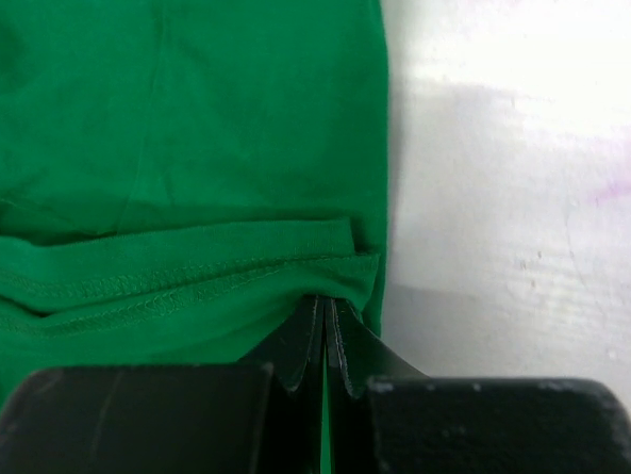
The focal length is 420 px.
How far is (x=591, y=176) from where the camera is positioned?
12.2 cm

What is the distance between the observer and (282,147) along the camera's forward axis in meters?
0.142

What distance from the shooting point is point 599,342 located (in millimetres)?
132

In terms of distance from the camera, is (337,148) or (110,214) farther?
(110,214)

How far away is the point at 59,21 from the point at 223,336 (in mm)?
130

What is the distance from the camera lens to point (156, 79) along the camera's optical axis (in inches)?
5.92

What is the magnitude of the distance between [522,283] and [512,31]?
0.077m

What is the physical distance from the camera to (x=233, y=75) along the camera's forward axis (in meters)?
0.143

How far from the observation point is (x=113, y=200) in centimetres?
16.2

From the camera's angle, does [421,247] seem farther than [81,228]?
No

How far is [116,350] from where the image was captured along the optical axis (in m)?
0.174

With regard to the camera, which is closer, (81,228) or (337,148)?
(337,148)

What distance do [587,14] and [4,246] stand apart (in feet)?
0.723

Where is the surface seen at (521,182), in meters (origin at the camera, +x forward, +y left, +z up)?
(0.128, -0.064, 0.017)

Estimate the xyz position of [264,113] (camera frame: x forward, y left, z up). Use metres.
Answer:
(0.142, 0.017, 0.041)

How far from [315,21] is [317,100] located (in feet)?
0.079

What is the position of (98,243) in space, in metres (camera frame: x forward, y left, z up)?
(0.163, 0.084, -0.002)

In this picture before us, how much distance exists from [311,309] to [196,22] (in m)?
0.103

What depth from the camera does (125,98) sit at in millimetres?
155

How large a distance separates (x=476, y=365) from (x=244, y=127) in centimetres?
11.7

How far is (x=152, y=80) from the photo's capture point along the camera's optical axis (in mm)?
151
